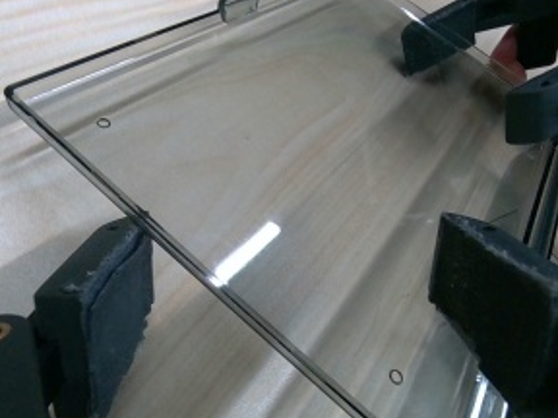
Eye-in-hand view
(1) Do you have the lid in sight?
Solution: yes
